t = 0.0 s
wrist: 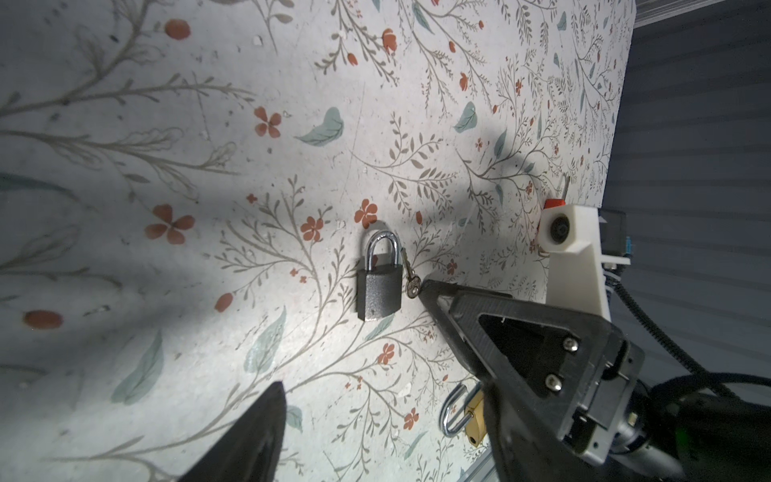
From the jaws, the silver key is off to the right as seen in the photo.
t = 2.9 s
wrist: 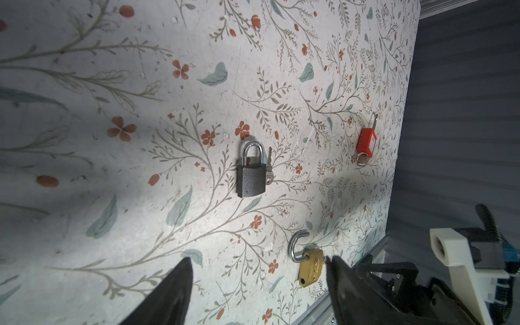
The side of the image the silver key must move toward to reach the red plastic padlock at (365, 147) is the right.
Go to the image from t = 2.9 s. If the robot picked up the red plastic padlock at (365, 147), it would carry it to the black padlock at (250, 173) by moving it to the left in the frame.
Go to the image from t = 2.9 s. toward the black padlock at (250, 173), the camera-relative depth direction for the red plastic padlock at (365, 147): closer
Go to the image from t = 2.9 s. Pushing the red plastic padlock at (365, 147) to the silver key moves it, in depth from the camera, closer
